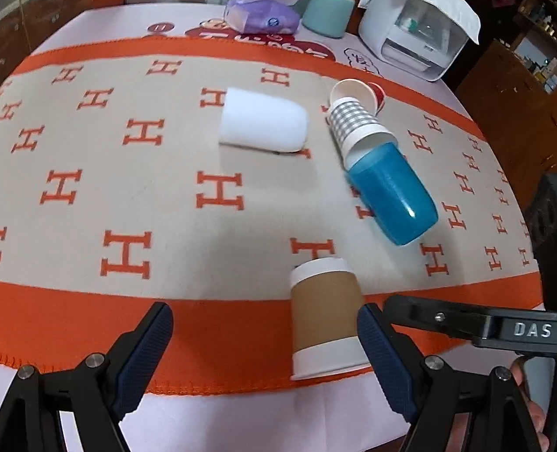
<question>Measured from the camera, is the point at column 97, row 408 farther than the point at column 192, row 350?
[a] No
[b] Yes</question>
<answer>a</answer>
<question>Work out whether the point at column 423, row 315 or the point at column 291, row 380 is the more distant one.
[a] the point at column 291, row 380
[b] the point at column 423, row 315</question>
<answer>a</answer>
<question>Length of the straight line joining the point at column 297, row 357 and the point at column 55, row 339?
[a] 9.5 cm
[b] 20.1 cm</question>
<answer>b</answer>
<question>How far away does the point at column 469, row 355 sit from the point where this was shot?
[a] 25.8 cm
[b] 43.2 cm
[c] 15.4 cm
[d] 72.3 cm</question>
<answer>a</answer>
